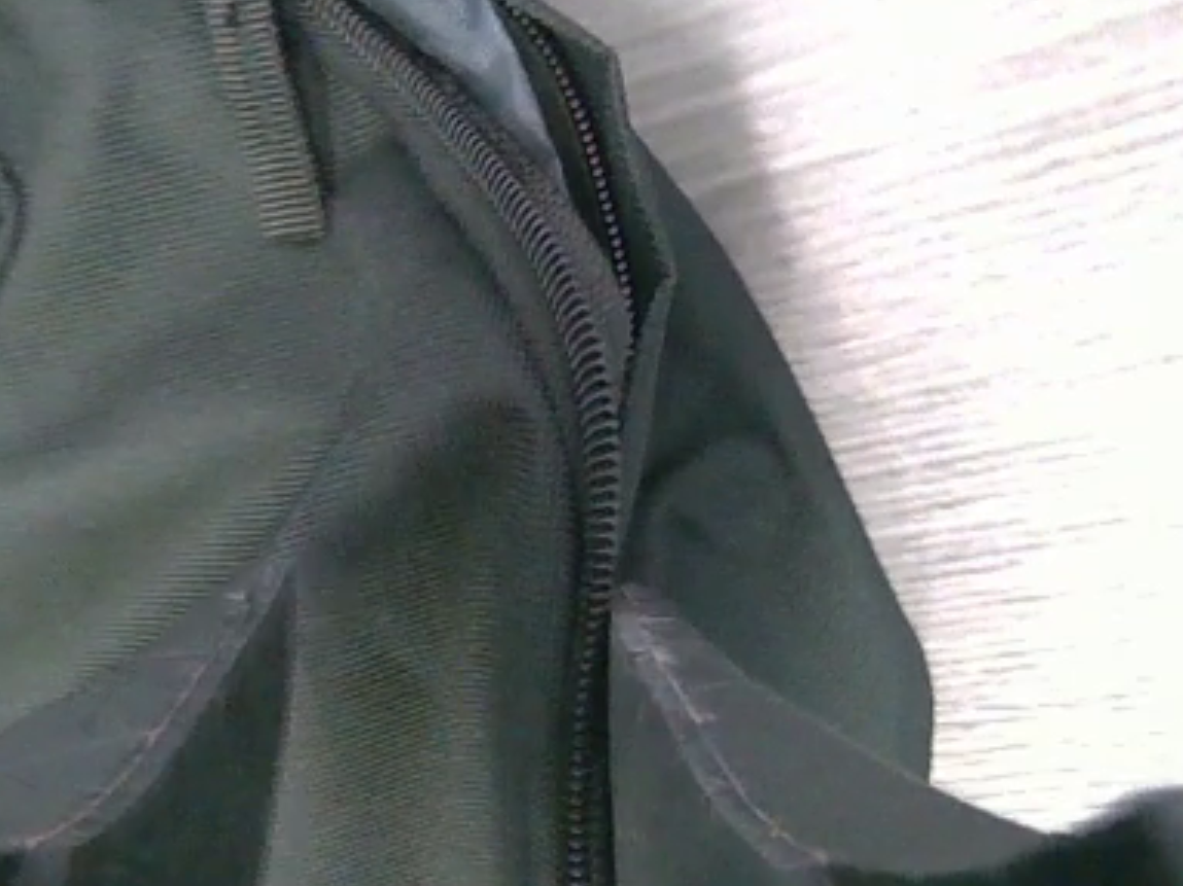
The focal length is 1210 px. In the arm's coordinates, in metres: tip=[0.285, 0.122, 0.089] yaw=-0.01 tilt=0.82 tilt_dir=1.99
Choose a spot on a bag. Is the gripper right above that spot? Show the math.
Bag: at (193, 637)
Where the gripper would land: (521, 550)
Gap right in the picture ≈ -0.008 m
Gap up in the picture ≈ 0.005 m (measured in the arm's xy plane; from this camera angle, the point appears below the landing spot)
Picture right, in the arm's axes = (cos(yaw), sin(yaw)) = (cos(-0.01), sin(-0.01)) = (1.000, -0.010)
Picture up, in the arm's axes = (-sin(yaw), cos(yaw)) = (0.010, 1.000)
Move = gap right * picture right + gap up * picture up = -0.008 * (1.000, -0.010) + 0.005 * (0.010, 1.000) = (-0.008, 0.005) m
Goal = tip + move = (0.285, 0.122) + (-0.008, 0.005) = (0.277, 0.127) m
Distance to move = sqrt((-0.008)^2 + 0.005^2) = 0.009 m
Lined up (within 0.02 m)? 0.009 < 0.02, so yes
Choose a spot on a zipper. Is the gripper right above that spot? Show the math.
Zipper: at (523, 202)
Where the gripper would land: (521, 550)
Gap right in the picture ≈ 0.001 m
Gap up in the picture ≈ 0.049 m
Picture right, in the arm's axes = (cos(yaw), sin(yaw)) = (cos(-0.01), sin(-0.01)) = (1.000, -0.010)
Picture up, in the arm's axes = (-sin(yaw), cos(yaw)) = (0.010, 1.000)
Move = gap right * picture right + gap up * picture up = 0.001 * (1.000, -0.010) + 0.049 * (0.010, 1.000) = (0.001, 0.049) m
Goal = tip + move = (0.285, 0.122) + (0.001, 0.049) = (0.286, 0.171) m
Distance to move = sqrt(0.001^2 + 0.049^2) = 0.049 m
Lined up (within 0.02 m)? 0.049 >= 0.02, so no
